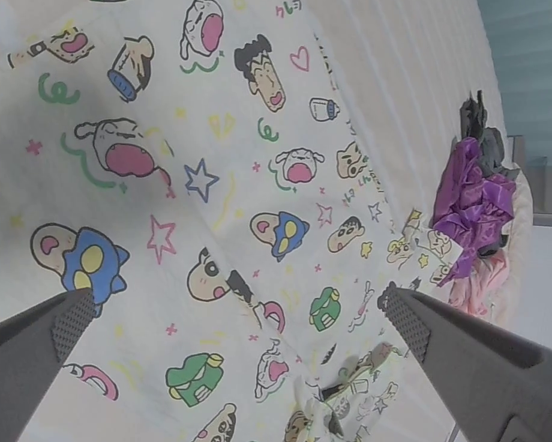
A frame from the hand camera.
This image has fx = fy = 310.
(1) How far is pixel (331,12) from where the picture was taken?
A: 16 inches
B: 11 inches
Solution: B
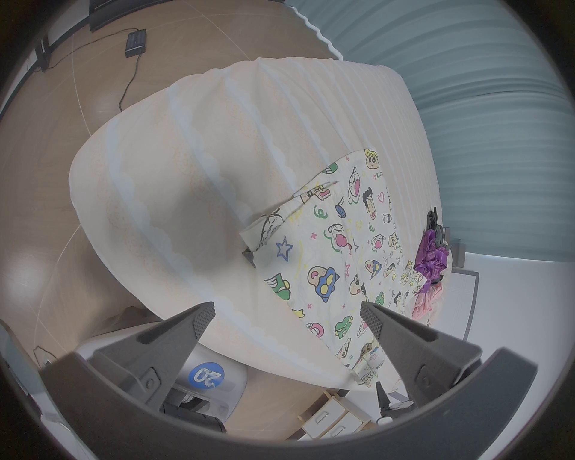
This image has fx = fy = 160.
(2) How far is pixel (193,201) from where the picture was taken?
A: 14 inches
B: 8 inches
C: 5 inches
Solution: C
